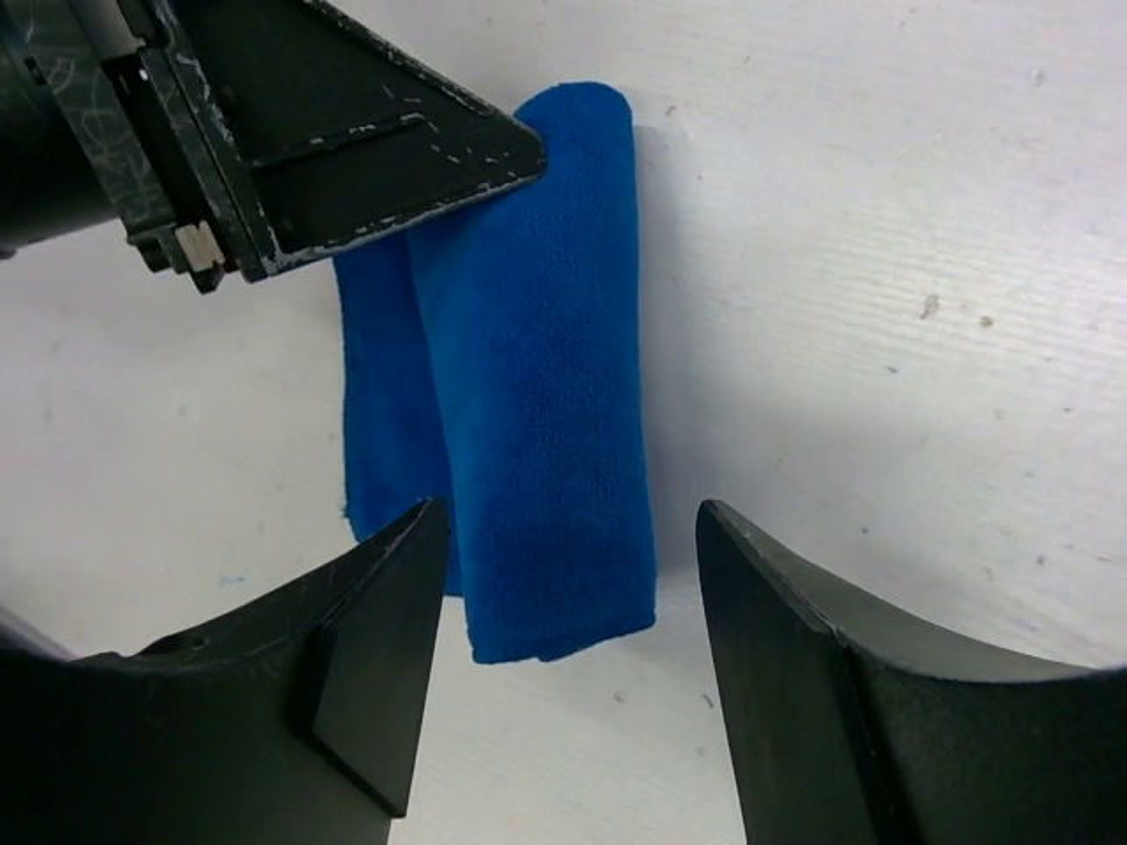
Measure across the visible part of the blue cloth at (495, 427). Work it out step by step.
Real size ≈ 12.3 cm
Edge pixels: (484, 203), (507, 660)
Size in pixels = √((507 - 484)² + (660 - 203)²) = 458 px
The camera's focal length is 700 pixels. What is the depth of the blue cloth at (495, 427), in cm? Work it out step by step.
Distance = focal length · real size / size in pixels = 700 · 12.3 / 458 = 18.8 cm
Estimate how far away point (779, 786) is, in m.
0.09
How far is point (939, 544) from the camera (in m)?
0.20
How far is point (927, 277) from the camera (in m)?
0.20
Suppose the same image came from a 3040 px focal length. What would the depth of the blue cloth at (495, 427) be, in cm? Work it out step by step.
Distance = focal length · real size / size in pixels = 3040 · 12.3 / 458 = 81.6 cm
